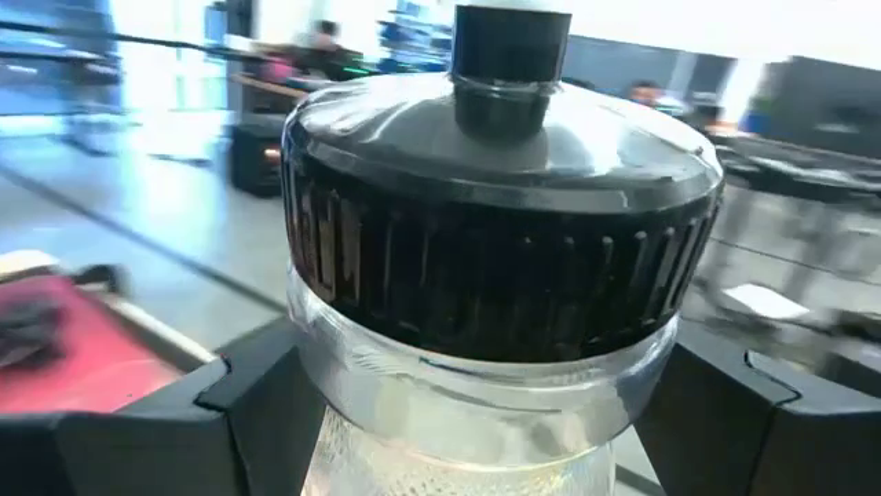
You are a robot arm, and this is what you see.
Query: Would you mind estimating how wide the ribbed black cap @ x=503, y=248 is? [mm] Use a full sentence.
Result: A gripper closing on the ribbed black cap @ x=503, y=248 needs an opening of about 40 millimetres.
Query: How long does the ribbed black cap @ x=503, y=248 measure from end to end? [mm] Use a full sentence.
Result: At full length, the ribbed black cap @ x=503, y=248 measures close to 61 millimetres.
